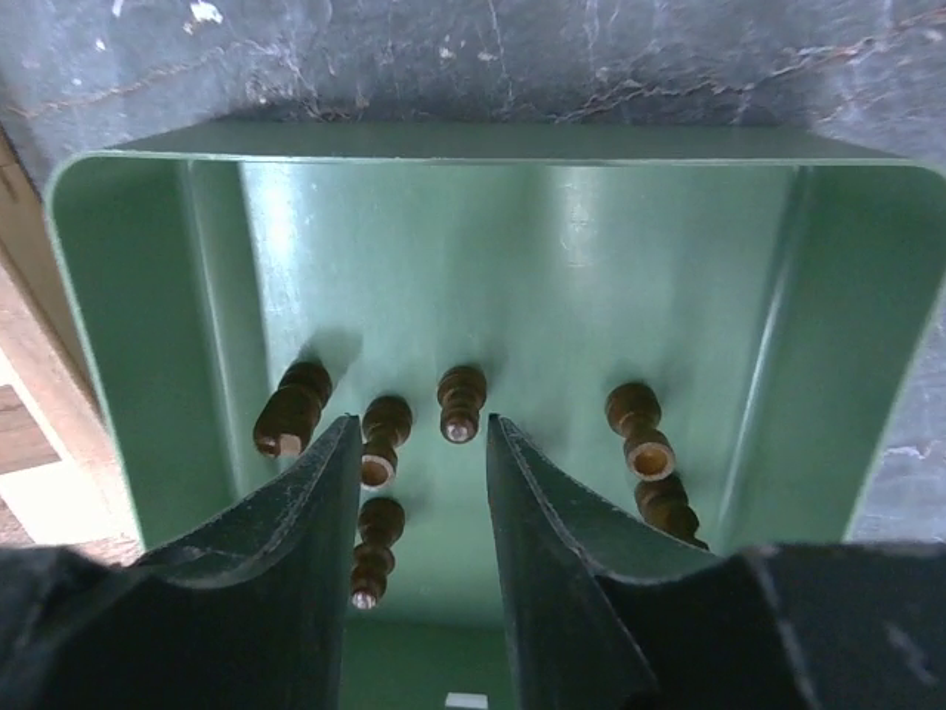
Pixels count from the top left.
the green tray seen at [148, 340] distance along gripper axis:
1.2 inches.
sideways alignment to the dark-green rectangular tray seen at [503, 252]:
0.9 inches right.
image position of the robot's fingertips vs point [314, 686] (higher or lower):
Higher.
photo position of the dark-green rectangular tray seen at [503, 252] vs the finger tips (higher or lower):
Higher.
